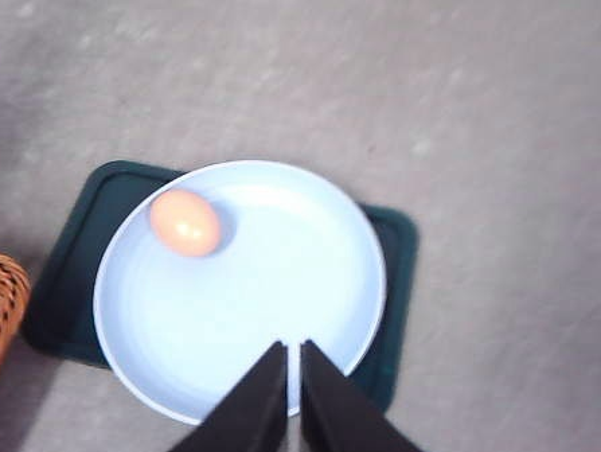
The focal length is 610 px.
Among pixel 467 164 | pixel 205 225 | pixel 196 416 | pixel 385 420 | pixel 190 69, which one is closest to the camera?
pixel 385 420

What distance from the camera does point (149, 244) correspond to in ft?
1.476

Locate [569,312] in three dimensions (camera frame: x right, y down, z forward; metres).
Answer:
(0.190, 0.061, 0.435)

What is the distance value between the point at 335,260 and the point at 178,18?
1.004ft

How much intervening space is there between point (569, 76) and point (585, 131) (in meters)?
0.061

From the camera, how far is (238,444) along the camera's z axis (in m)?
0.082

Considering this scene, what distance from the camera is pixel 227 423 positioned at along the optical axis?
0.290 feet

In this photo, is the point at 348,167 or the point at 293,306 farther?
the point at 348,167

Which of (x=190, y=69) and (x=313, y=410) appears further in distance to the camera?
(x=190, y=69)

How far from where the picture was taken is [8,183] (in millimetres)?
499

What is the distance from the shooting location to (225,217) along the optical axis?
0.466 m

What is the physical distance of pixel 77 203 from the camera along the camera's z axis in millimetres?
476

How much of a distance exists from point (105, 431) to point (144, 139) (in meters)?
0.239

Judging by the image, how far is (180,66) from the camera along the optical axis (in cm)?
55.8

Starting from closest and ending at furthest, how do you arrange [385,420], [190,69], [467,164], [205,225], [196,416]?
[385,420] < [196,416] < [205,225] < [467,164] < [190,69]

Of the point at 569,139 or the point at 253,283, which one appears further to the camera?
the point at 569,139

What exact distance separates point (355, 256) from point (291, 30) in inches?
10.05

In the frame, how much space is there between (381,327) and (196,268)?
0.460 ft

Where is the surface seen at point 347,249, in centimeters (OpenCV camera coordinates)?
(3.4, 1.7, 44.4)

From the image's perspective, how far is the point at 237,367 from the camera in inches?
16.35

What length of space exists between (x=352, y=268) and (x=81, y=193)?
0.733 feet

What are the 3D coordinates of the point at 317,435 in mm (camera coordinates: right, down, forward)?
(3, 31, 91)

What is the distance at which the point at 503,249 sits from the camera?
1.510 feet
